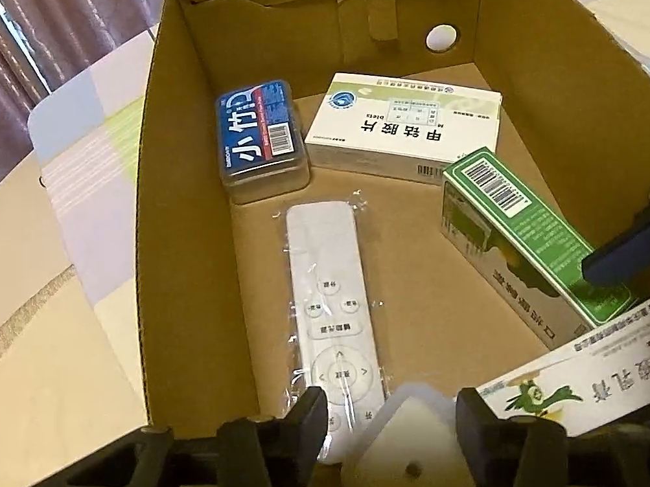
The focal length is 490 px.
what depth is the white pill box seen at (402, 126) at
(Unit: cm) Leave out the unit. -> 29.5
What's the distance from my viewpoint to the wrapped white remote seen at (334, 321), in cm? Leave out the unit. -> 24.8
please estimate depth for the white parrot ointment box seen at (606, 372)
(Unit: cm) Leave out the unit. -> 18.3
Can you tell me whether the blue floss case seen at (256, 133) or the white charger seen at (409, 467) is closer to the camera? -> white charger
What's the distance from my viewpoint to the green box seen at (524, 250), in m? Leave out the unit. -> 0.220
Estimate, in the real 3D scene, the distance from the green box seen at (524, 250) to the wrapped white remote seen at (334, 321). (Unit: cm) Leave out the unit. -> 10.2
